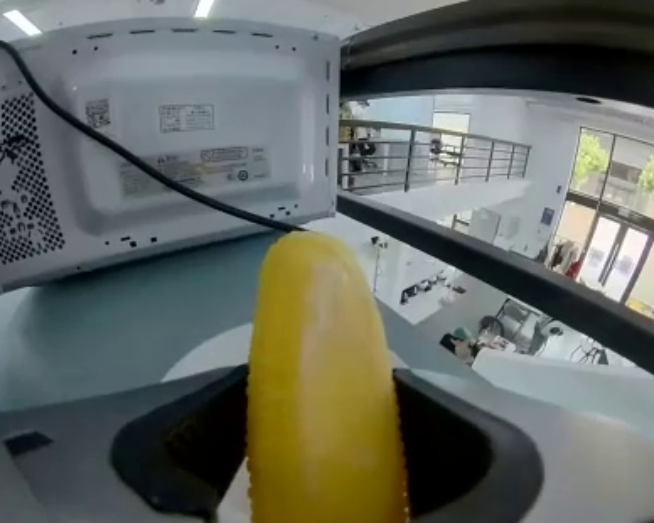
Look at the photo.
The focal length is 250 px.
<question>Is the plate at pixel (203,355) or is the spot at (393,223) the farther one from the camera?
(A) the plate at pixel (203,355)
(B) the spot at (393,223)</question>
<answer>B</answer>
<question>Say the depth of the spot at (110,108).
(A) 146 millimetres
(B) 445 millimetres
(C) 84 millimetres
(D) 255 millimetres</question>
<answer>A</answer>
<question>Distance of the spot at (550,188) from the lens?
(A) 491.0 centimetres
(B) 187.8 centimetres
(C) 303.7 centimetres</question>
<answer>A</answer>
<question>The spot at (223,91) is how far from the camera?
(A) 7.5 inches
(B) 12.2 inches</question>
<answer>A</answer>
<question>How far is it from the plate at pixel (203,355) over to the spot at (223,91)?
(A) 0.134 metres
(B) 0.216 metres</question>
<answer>B</answer>
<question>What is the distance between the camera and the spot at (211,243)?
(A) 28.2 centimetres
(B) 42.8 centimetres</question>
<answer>A</answer>
